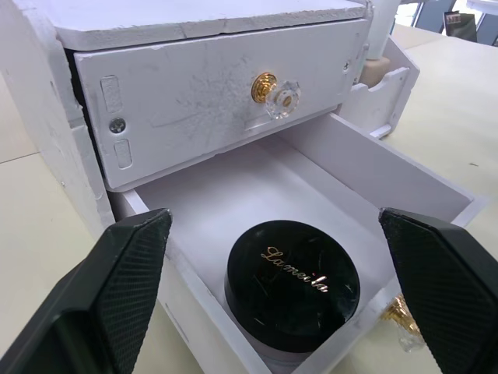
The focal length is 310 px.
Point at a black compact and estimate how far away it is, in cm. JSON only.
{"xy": [292, 282], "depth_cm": 9.4}
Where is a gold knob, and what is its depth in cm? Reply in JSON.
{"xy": [265, 82], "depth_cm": 13.7}
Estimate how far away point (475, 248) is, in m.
0.062
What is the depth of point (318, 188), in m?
0.212
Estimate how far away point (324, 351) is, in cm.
9.3
